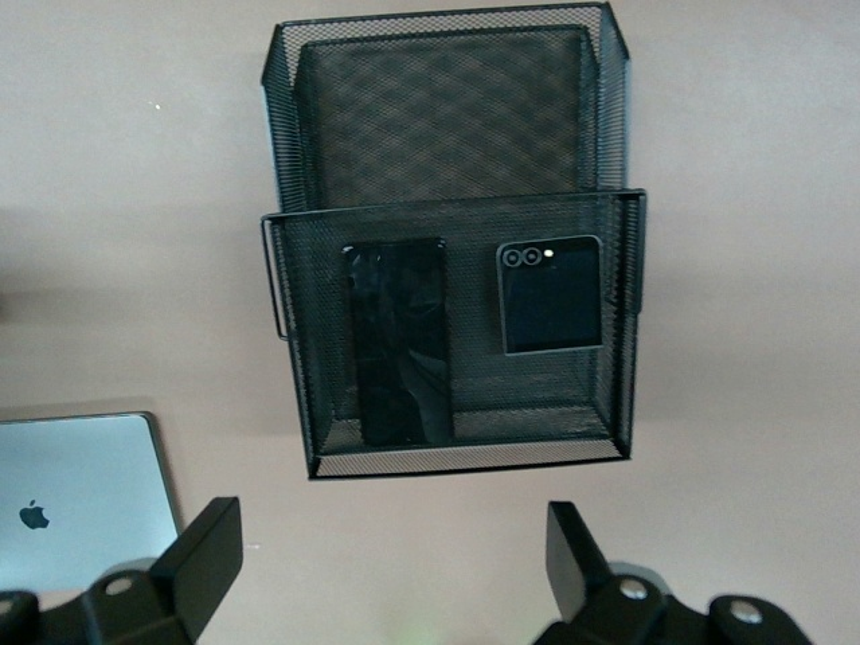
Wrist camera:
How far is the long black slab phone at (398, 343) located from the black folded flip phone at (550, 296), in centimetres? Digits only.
11.3
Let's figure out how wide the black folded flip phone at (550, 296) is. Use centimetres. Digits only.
7.0
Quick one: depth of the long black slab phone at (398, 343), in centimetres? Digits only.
37.7
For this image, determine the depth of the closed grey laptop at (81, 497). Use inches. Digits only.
22.3
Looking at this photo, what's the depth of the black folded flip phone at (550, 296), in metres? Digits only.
0.365
